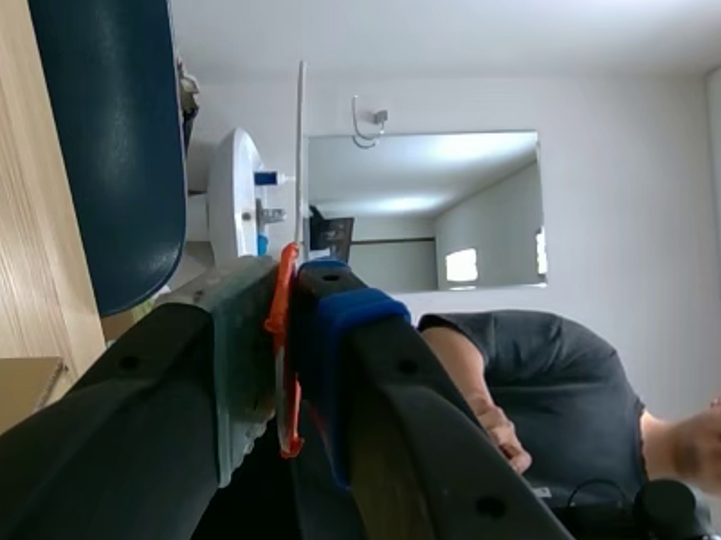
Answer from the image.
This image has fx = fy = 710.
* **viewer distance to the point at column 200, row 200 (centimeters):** 259.4
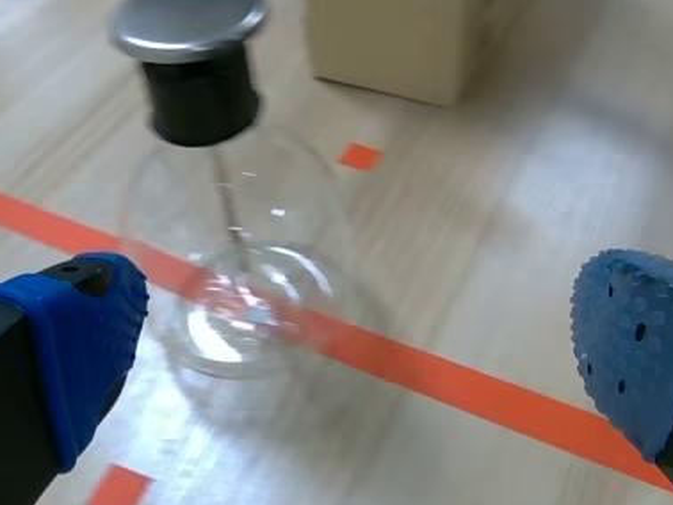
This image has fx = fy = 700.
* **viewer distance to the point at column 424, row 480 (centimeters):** 26.6
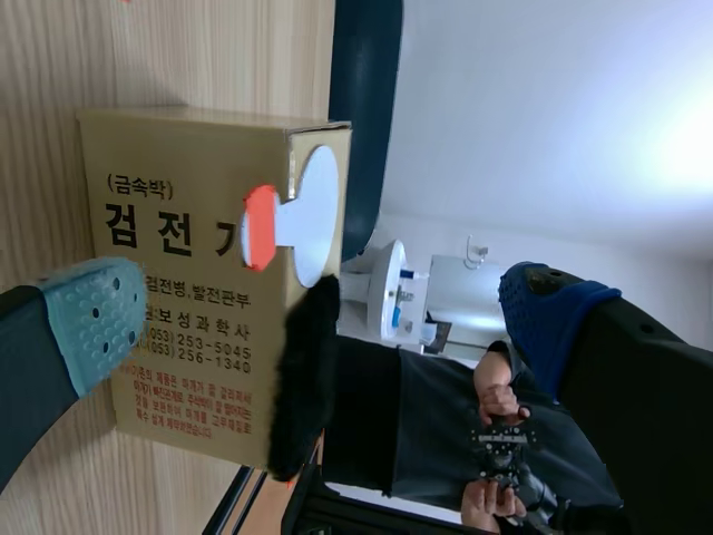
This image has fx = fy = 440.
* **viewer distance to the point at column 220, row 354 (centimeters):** 21.3
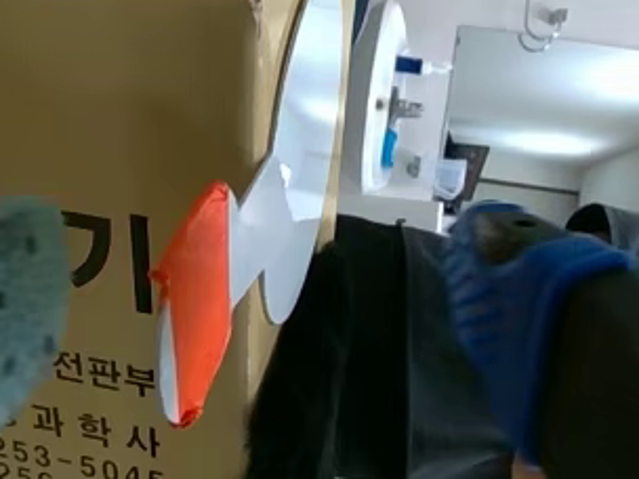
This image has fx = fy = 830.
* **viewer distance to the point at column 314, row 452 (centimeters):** 17.5
